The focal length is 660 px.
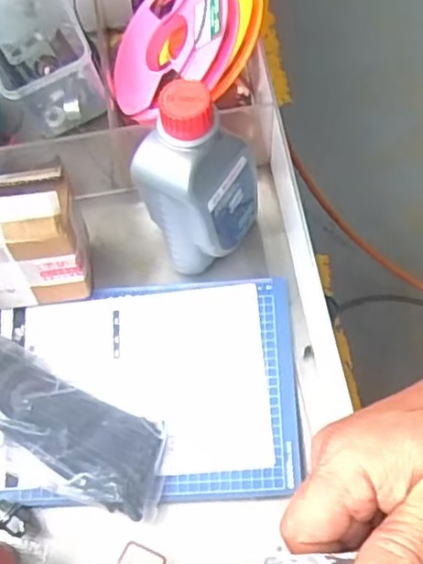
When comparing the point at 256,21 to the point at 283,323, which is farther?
the point at 256,21

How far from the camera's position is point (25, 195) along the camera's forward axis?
595mm

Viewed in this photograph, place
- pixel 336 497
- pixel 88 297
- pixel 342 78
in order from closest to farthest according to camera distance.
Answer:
pixel 336 497 < pixel 88 297 < pixel 342 78

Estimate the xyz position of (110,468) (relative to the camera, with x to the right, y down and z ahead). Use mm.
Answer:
(-90, 165, 581)

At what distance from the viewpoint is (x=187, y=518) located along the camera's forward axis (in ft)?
1.992

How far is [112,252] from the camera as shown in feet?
2.415

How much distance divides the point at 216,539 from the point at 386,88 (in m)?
1.261

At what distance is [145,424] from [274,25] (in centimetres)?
148.5

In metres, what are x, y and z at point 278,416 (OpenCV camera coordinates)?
(0.064, 0.128, 0.622)

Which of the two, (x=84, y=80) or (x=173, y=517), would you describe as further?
(x=84, y=80)

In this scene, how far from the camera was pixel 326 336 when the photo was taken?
63.7 cm

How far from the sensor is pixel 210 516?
61.0 centimetres

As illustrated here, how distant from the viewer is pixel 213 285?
0.694 m

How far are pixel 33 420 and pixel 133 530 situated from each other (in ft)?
0.441

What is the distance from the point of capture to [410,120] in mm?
1596

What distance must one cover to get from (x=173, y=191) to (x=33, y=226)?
0.137 metres

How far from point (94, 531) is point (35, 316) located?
230 mm

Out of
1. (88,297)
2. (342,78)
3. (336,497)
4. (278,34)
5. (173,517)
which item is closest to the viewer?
(336,497)

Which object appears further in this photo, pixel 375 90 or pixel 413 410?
pixel 375 90

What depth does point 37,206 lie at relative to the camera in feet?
1.965

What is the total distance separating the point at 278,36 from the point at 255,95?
40.71 inches

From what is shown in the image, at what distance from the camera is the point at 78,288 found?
2.217 ft

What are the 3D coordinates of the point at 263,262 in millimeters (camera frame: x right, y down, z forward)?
(55, -20, 704)
